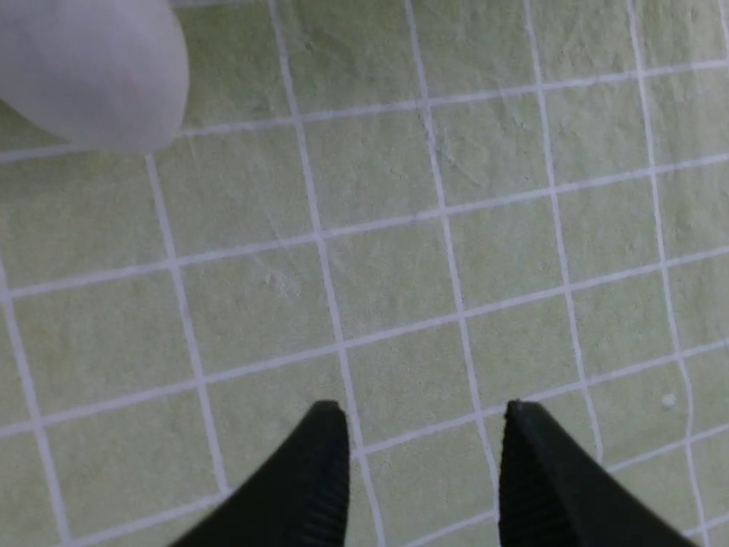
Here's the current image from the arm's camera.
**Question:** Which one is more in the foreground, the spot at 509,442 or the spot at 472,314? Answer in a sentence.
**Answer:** The spot at 509,442 is the nearer one.

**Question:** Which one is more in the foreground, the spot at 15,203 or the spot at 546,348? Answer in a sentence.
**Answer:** The spot at 15,203 is the nearer one.

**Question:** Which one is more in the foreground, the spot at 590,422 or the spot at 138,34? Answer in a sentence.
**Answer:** The spot at 138,34 is the nearer one.

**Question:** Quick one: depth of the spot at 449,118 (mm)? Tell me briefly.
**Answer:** Looks like 251 mm.

